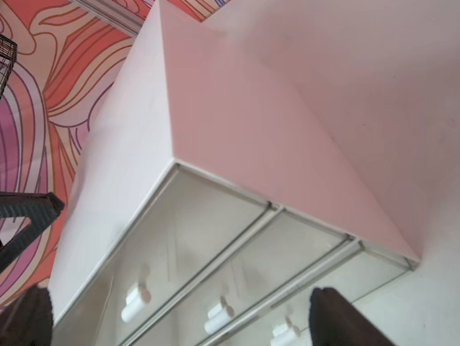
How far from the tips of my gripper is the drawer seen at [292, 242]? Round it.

Close to 6 cm.

